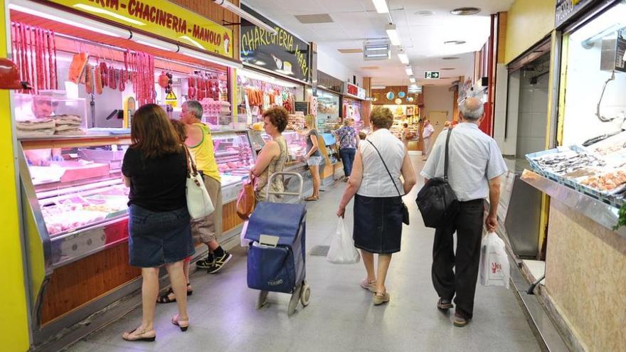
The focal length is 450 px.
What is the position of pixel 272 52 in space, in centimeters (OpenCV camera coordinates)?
(-74, -223, 806)

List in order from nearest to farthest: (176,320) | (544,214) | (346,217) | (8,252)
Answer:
(8,252) → (176,320) → (544,214) → (346,217)

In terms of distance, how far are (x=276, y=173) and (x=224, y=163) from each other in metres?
2.10

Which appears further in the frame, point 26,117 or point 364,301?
point 364,301

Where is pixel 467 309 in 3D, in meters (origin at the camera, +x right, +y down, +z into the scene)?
(1.15, 1.00, 3.35)

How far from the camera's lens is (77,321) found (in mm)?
3168

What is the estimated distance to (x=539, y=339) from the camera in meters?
3.13

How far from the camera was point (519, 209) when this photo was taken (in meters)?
4.86

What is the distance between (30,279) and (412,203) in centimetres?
686

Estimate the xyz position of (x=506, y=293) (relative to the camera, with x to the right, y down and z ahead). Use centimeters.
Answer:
(174, 105, 402)

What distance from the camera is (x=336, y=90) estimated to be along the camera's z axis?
45.3 ft

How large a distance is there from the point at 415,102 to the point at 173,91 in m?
20.3

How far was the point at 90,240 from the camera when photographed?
3.12 m

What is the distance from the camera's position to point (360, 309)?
3.64 meters

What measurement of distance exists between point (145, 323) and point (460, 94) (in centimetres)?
1701

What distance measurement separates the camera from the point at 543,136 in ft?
24.3

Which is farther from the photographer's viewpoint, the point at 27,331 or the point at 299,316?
the point at 299,316

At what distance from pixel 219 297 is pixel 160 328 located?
0.66 meters

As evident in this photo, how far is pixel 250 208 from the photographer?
418 cm

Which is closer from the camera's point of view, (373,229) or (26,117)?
(26,117)

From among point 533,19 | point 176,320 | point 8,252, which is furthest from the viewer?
point 533,19

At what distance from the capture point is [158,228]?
298 cm

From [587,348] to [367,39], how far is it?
29.6 feet
